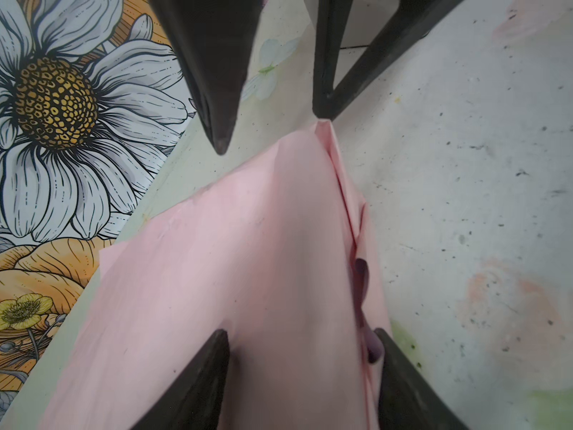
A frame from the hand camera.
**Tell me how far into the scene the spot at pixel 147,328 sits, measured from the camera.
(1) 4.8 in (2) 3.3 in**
(1) 4.8 in

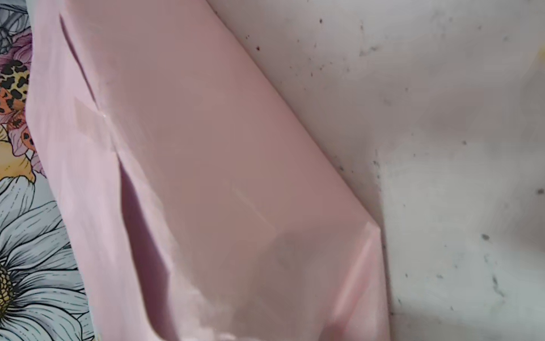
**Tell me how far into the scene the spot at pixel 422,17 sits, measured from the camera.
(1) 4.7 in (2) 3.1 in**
(1) 4.7 in

